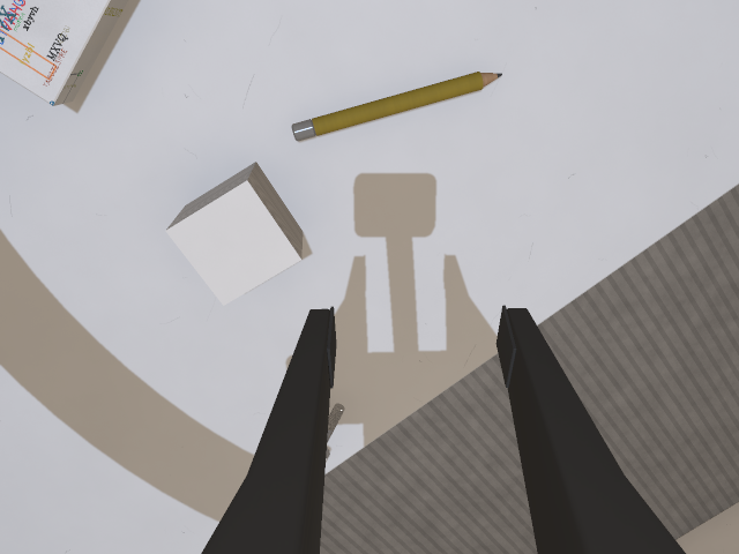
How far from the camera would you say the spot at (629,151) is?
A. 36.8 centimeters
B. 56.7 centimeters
A. 36.8 centimeters
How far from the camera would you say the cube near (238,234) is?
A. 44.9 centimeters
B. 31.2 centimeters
B. 31.2 centimeters
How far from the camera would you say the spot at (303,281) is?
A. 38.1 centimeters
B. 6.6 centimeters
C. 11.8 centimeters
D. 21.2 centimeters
A. 38.1 centimeters
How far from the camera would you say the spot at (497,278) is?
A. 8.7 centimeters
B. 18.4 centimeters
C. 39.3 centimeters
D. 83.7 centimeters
C. 39.3 centimeters
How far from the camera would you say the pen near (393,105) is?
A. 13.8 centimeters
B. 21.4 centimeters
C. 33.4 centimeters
C. 33.4 centimeters
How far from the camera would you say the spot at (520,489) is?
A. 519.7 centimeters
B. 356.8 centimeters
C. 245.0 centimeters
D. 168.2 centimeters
D. 168.2 centimeters
